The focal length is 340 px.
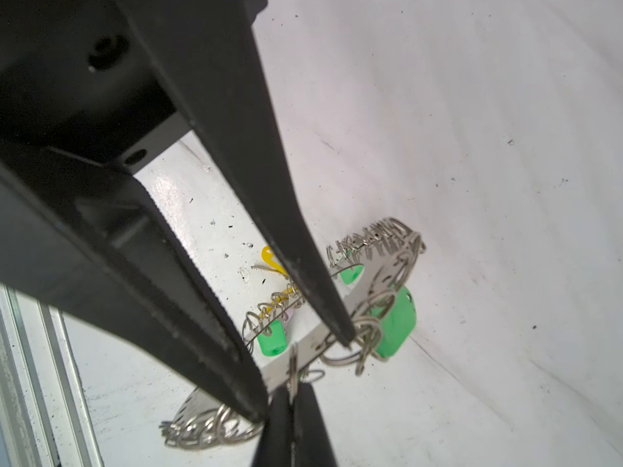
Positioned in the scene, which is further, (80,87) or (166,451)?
(166,451)

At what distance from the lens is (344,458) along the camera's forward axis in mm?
306

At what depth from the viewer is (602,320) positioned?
0.954ft

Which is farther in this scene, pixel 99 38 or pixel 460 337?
pixel 460 337

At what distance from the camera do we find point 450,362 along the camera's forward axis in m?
0.298

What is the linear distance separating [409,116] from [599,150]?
0.489 ft

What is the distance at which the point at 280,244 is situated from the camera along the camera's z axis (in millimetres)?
70

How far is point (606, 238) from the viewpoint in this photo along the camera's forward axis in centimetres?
28.8

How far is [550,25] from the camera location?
28.1cm

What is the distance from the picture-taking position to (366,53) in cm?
28.8

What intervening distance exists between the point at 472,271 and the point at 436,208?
5.6 cm

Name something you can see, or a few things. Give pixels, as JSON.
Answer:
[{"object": "keys", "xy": [393, 325]}]

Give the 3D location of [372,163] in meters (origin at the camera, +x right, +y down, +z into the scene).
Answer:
(0.051, -0.057, 0.293)

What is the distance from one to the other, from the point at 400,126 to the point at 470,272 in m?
0.127

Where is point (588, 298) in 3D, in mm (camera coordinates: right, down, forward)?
(217, 47, 291)

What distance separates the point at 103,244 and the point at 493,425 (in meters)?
0.332

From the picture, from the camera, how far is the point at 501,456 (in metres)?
0.299

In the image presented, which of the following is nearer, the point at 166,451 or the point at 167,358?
the point at 167,358
